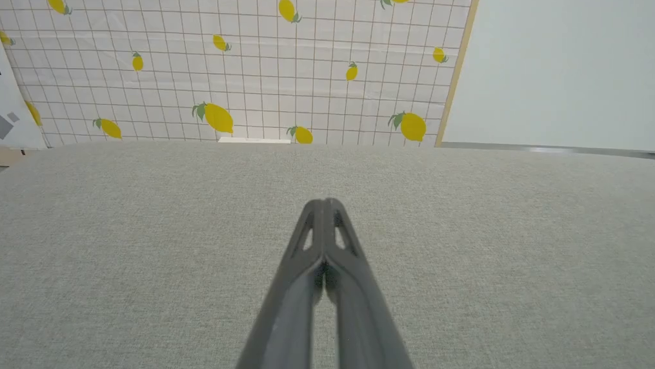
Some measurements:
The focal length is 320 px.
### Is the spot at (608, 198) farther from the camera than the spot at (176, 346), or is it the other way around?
The spot at (608, 198)

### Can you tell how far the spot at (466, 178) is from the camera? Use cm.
39.6 cm

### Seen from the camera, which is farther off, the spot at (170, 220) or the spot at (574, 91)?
The spot at (574, 91)

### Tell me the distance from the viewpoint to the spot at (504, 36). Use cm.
102.7 cm

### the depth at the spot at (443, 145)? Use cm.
122.0 cm

